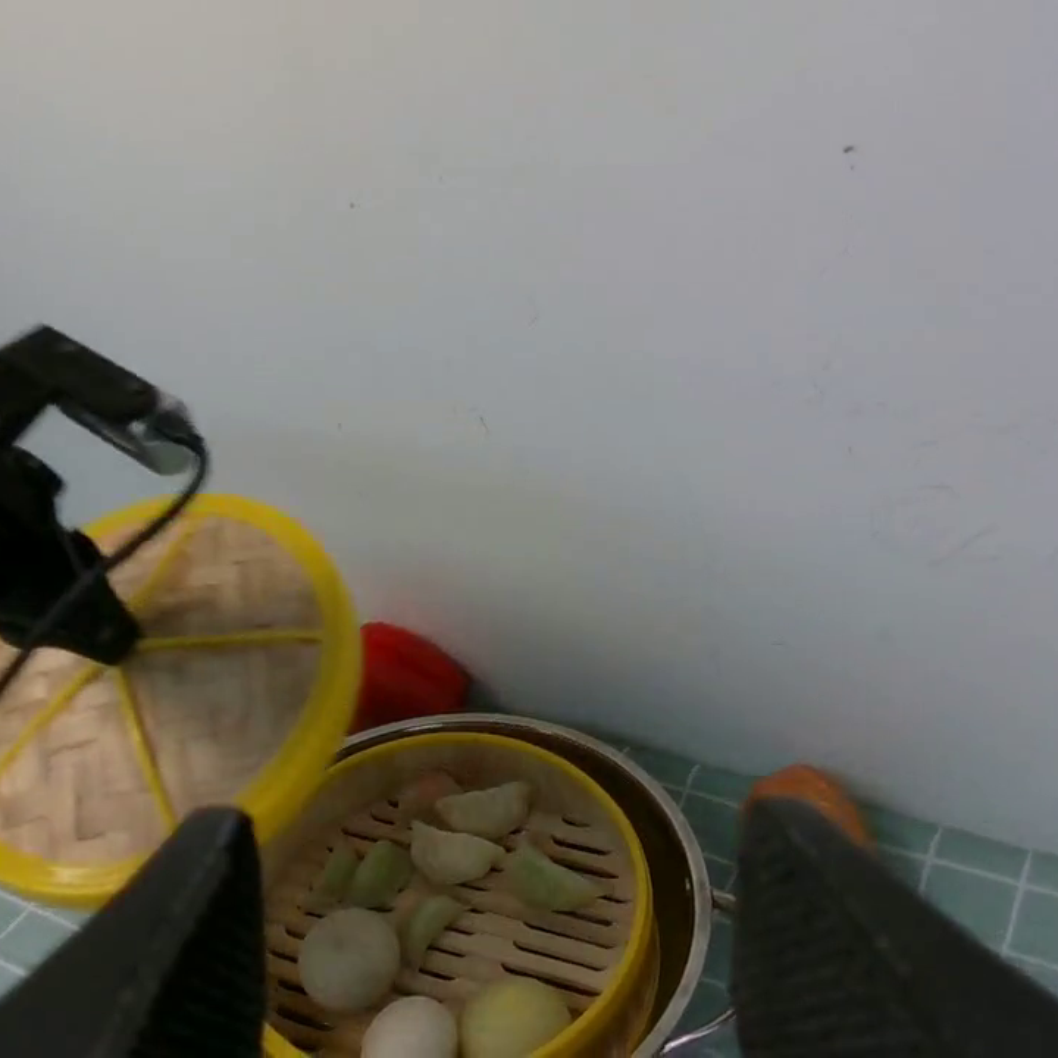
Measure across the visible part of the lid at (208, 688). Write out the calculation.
True size ≈ 19.3 cm
Opposite edges: (18, 889), (328, 562)
Size in pixels = √((328 − 18)² + (889 − 562)²) = 451 px
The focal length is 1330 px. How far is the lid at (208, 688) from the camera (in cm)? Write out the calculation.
Distance from the camera = focal length × true size / size in pixels = 1330 × 19.3 / 451 = 56.9 cm
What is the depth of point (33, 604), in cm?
54.7
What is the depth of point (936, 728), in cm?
72.7
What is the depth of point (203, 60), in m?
0.699
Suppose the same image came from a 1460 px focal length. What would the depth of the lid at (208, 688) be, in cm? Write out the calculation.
Distance from the camera = focal length × true size / size in pixels = 1460 × 19.3 / 451 = 62.5 cm
